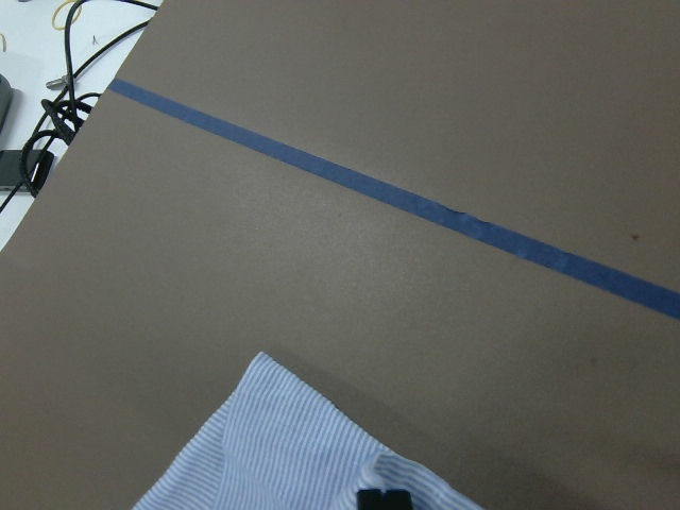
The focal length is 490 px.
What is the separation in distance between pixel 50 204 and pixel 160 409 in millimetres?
174

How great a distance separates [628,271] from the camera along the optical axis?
0.658 feet

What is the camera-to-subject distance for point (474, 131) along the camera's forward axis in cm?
24.4

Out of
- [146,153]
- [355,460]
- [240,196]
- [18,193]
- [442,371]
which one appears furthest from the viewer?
[18,193]

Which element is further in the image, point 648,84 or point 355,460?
point 648,84

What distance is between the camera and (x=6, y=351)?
0.994ft

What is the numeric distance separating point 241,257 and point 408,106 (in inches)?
4.74

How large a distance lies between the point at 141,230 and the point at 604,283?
0.817 ft

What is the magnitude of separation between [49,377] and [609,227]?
1.000 ft

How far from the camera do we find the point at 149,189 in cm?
30.6

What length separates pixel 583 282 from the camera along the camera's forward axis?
0.205 meters

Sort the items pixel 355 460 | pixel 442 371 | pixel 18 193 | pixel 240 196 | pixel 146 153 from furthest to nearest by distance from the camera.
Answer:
pixel 18 193
pixel 146 153
pixel 240 196
pixel 442 371
pixel 355 460

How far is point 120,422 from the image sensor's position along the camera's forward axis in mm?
258

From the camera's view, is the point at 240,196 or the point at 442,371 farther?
the point at 240,196

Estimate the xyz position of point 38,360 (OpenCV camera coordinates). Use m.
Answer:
(-0.180, 0.064, 0.292)

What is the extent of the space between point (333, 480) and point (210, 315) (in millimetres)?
110

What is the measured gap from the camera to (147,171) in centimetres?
31.1

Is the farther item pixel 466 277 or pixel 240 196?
pixel 240 196

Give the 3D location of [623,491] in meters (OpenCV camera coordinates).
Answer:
(0.102, 0.086, 0.177)

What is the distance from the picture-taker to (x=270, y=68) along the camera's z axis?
0.999 ft

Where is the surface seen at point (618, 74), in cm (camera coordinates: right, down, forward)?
(12.9, -8.3, 22.8)

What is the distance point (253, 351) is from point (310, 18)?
0.677 feet

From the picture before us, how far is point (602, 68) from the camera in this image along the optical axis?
0.761 ft
